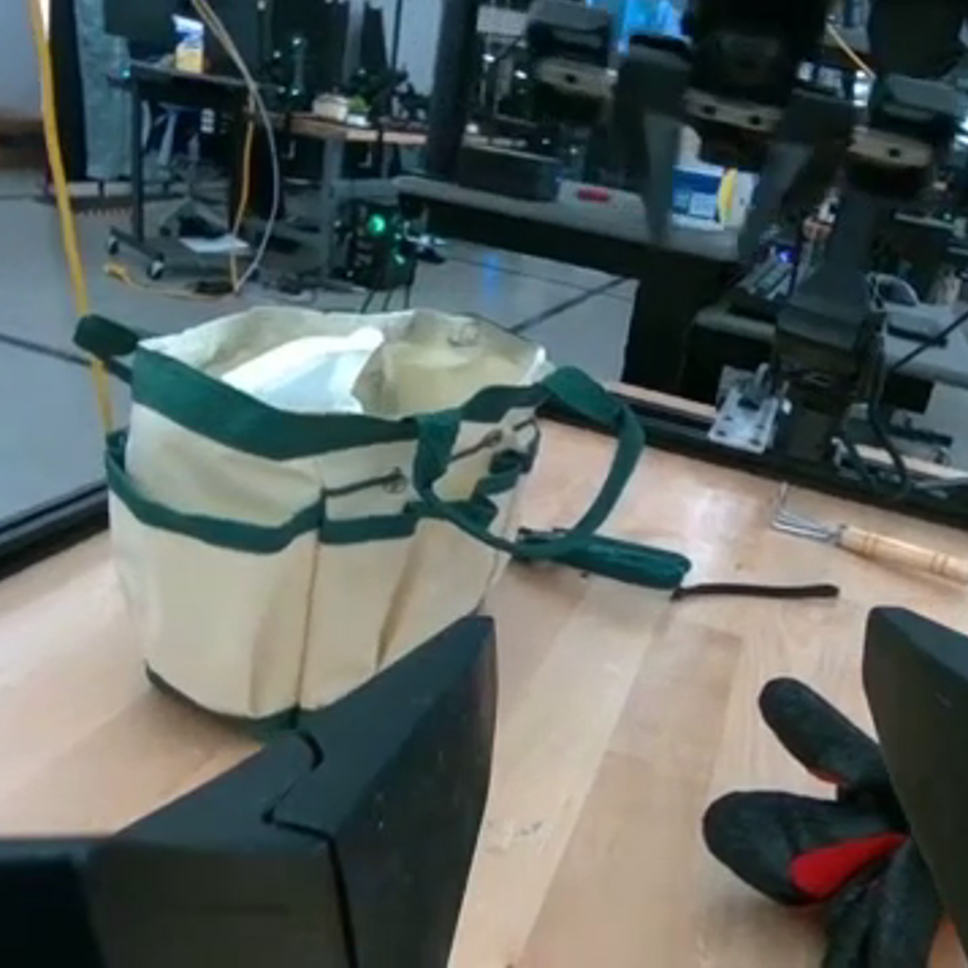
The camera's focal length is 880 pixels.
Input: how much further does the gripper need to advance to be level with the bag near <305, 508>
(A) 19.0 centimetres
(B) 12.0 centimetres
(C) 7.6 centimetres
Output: (A) 19.0 centimetres
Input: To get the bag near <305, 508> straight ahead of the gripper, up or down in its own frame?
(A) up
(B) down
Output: (B) down
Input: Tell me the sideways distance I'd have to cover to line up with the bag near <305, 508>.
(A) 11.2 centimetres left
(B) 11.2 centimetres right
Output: (A) 11.2 centimetres left
